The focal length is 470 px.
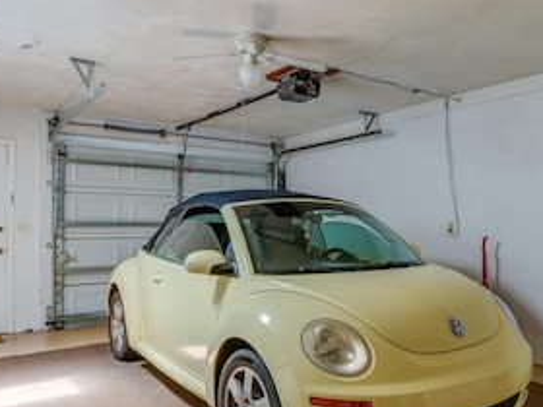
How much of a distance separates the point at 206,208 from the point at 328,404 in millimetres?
1897

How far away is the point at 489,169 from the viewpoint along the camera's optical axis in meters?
4.36

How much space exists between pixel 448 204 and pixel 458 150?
0.59m

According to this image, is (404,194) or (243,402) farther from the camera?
(404,194)

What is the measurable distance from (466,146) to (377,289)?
2953 millimetres

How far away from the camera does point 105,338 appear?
224 inches

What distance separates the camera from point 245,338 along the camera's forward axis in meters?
2.38

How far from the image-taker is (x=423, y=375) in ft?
6.28

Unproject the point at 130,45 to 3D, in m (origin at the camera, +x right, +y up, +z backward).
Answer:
(-0.97, 1.18, -3.96)

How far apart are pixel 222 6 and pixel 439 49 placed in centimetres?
163

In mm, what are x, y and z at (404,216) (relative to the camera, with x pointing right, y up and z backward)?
(1616, -155, -5377)

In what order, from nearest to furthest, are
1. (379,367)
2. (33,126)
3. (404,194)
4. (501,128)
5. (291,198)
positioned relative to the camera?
(379,367)
(291,198)
(501,128)
(404,194)
(33,126)

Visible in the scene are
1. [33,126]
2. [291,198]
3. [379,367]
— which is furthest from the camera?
[33,126]

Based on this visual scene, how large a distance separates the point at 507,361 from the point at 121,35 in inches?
132

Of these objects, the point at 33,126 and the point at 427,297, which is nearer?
the point at 427,297

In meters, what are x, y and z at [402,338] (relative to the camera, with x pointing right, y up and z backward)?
(0.60, -0.60, -2.01)

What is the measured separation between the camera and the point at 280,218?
307 centimetres

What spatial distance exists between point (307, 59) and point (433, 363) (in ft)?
9.07

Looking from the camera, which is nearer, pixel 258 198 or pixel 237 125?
pixel 258 198

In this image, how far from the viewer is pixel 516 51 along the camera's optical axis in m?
3.44

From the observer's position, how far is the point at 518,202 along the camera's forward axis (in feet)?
13.4

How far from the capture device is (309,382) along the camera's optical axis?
2006 millimetres

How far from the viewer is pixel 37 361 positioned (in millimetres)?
4754
